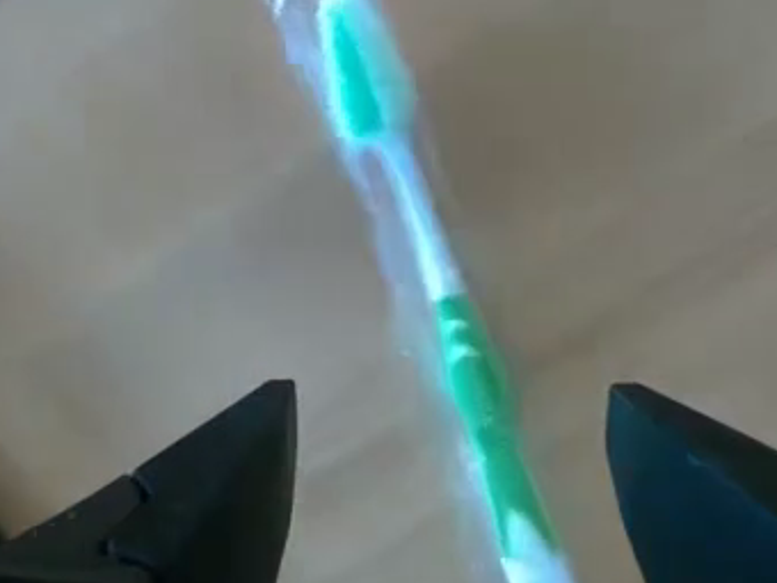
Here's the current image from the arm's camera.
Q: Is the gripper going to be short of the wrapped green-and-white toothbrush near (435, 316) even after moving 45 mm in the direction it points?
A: Yes.
